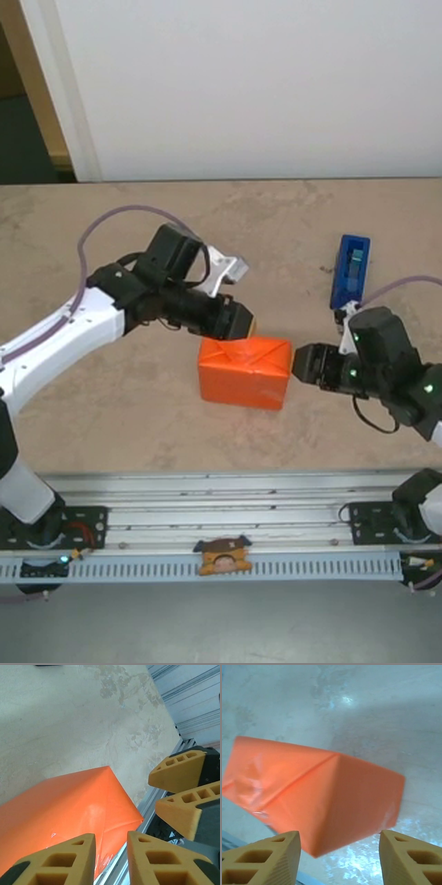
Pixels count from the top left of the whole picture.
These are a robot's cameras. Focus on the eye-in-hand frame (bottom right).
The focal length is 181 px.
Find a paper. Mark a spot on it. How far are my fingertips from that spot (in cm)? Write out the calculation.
Where the fingertips would meet: pixel (340, 838), depth: about 9.4 cm
Paper: pixel (330, 798), depth: about 11.9 cm
Ahead = object depth - fingertip depth = 11.9 - 9.4 = 2.5 cm
Right of the fingertips: about -0.6 cm
Down from the fingertips: about -1.8 cm
Straight-line distance = sqrt(ahead^2 + right^2 + down^2) = sqrt(2.5^2 + (-0.6)^2 + (-1.8)^2) = 3.1 cm
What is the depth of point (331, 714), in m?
0.33
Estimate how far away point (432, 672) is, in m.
0.23
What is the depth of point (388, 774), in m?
0.19
